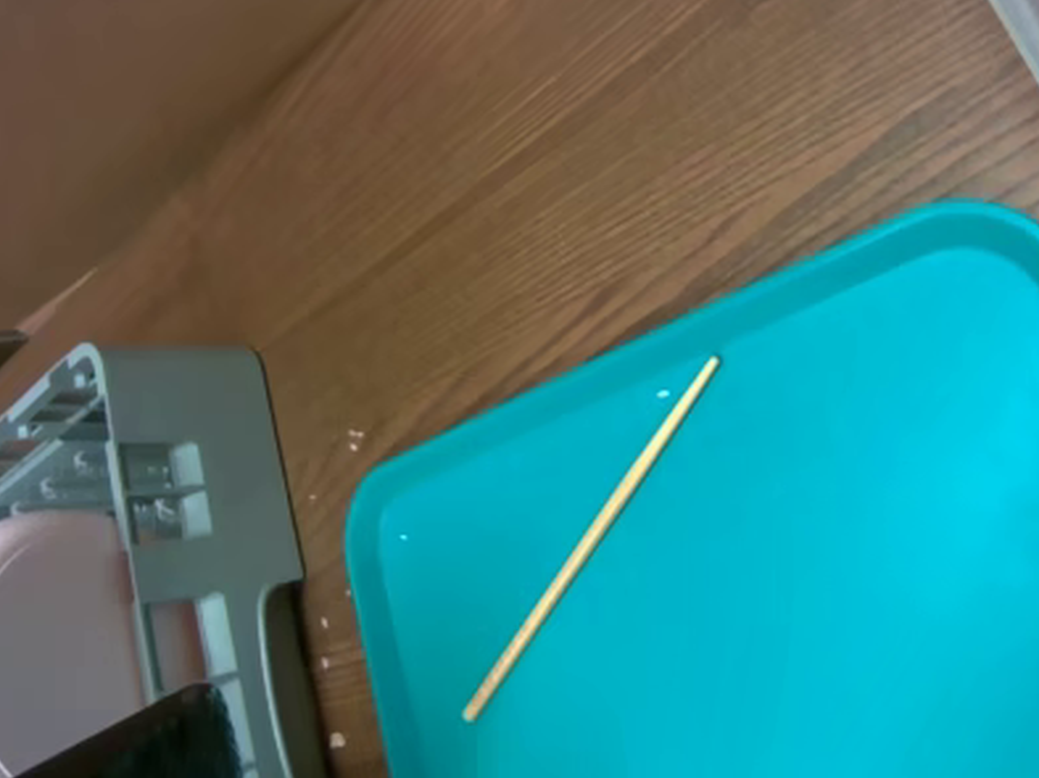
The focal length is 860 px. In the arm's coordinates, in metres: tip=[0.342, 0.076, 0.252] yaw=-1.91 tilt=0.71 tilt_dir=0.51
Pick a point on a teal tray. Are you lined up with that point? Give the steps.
Teal tray: pixel (890, 565)
Where the gripper would land, going straight down: (1028, 528)
Offset right in the picture ≈ -0.051 m
Offset up in the picture ≈ -0.018 m
Picture right, in the arm's axes = (cos(yaw), sin(yaw)) = (cos(-1.91), sin(-1.91)) = (-0.333, -0.943)
Picture up, in the arm's axes = (-sin(yaw), cos(yaw)) = (0.943, -0.333)
Move = offset right × picture right + offset up × picture up = -0.051 × (-0.333, -0.943) + (-0.018) × (0.943, -0.333) = (0.000, 0.054) m
New position = tip + move = (0.342, 0.076) + (0.000, 0.054) = (0.342, 0.130) m
Distance to move = √(0.000² + 0.054²) = 0.054 m
Lined up (within 0.02 m)? 0.054 ≥ 0.02, so no
